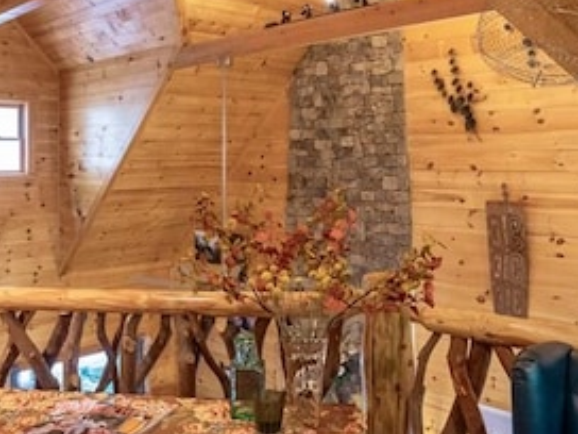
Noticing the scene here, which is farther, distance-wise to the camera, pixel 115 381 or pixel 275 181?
pixel 275 181

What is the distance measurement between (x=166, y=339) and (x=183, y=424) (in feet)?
1.52

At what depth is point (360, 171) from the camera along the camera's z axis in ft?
20.9

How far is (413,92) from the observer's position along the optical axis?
19.2 feet

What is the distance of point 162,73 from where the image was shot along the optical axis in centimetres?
559

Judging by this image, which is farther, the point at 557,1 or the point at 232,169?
the point at 232,169

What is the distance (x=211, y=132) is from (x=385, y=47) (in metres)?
1.93

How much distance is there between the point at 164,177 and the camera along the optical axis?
681 centimetres

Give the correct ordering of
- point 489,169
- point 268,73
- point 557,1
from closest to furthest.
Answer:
point 557,1 < point 489,169 < point 268,73

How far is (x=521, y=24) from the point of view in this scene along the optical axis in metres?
2.17

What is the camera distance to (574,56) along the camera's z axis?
210 centimetres

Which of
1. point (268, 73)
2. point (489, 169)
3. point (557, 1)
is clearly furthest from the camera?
point (268, 73)

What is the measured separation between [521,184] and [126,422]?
4.23 metres

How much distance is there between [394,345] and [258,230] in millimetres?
520

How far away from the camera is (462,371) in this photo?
6.37 feet

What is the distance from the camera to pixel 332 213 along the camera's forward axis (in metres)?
1.75

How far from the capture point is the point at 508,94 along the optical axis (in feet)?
17.3

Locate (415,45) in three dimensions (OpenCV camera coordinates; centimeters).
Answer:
(108, -149, 576)

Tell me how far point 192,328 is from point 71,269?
5398 mm

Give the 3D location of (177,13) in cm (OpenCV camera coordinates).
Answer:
(-90, -162, 516)

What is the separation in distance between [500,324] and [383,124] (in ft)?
14.6

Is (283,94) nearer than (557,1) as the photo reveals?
No

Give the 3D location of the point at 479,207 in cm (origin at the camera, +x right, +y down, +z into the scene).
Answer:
(156, -9, 562)
